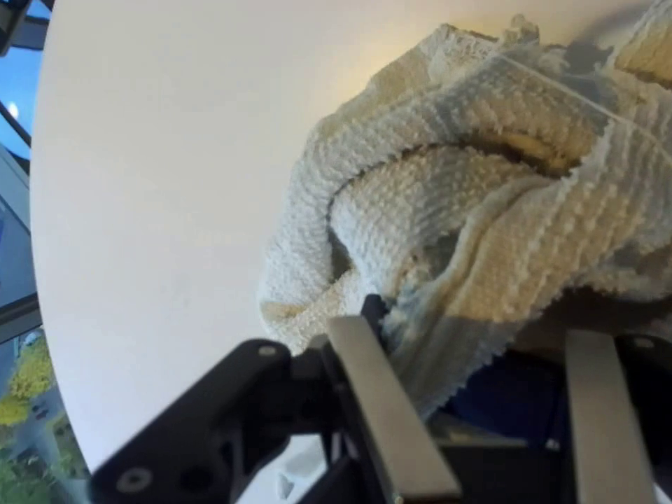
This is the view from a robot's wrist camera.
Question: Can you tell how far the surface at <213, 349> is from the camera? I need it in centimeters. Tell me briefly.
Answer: The scene depth at the surface at <213, 349> is 37.1 cm.

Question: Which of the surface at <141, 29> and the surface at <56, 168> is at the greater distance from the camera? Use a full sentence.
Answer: Between the surface at <141, 29> and the surface at <56, 168>, the one lying at greater depth is the surface at <56, 168>.

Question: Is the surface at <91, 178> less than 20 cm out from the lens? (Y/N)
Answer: N.

